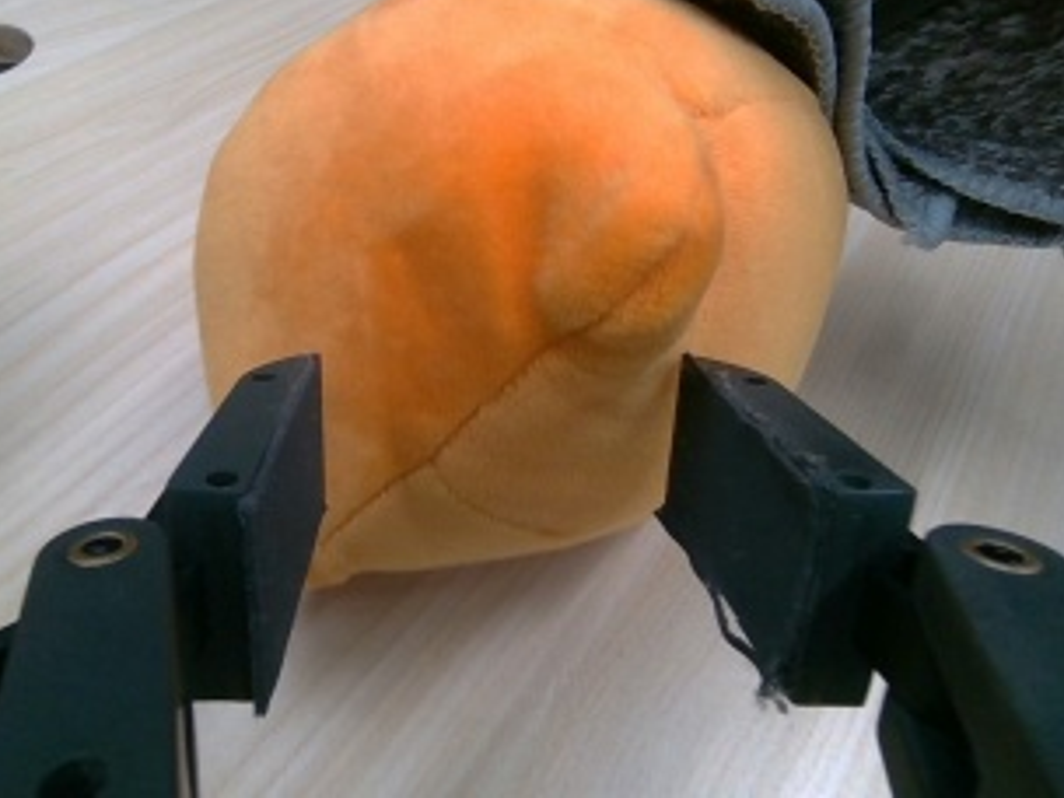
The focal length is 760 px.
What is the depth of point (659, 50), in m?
0.122
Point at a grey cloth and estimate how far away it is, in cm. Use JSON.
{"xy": [999, 89], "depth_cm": 14.3}
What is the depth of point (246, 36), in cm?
32.9
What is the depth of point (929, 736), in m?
0.064
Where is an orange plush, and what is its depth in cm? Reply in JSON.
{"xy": [523, 204], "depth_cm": 11.6}
